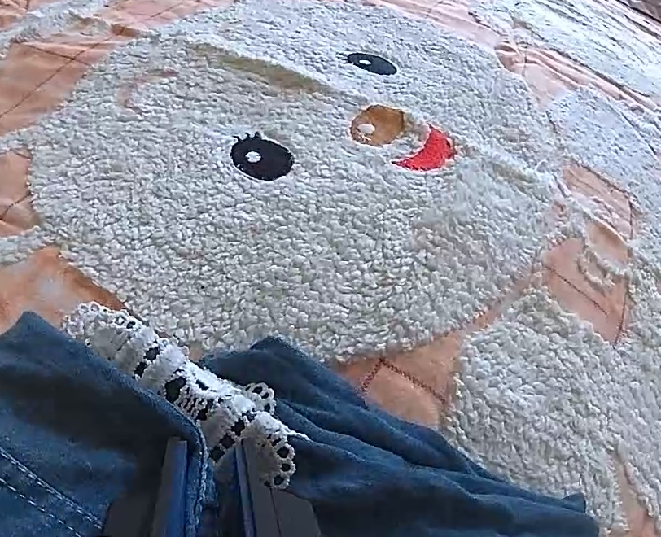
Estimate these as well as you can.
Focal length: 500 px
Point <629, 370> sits 17.5 centimeters from the camera.
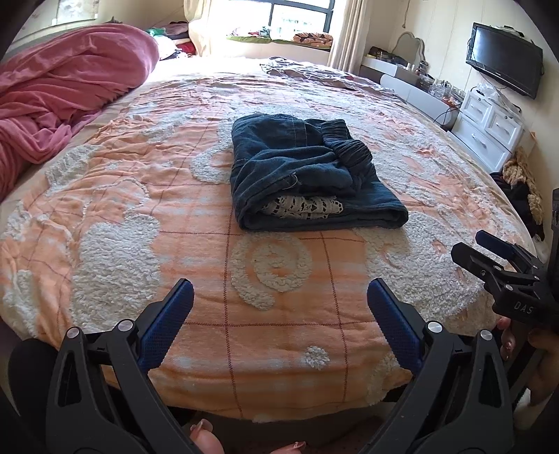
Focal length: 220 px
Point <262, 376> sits 11.4 centimeters from the camera.
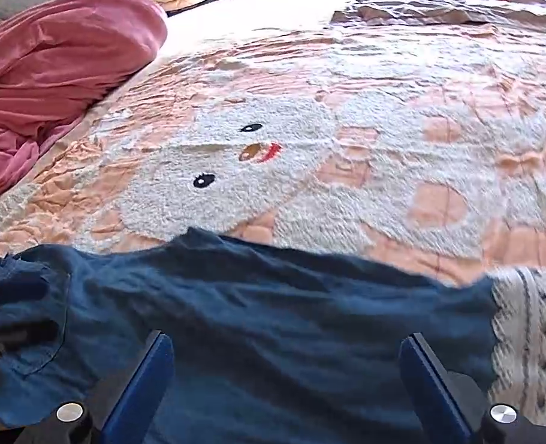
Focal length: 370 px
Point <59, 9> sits 71.6 centimeters from the camera.
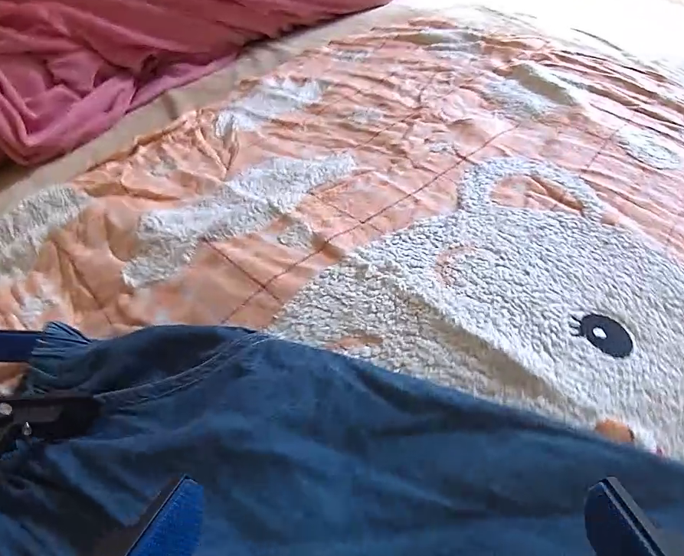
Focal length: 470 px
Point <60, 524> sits 14.9 centimeters from the camera.
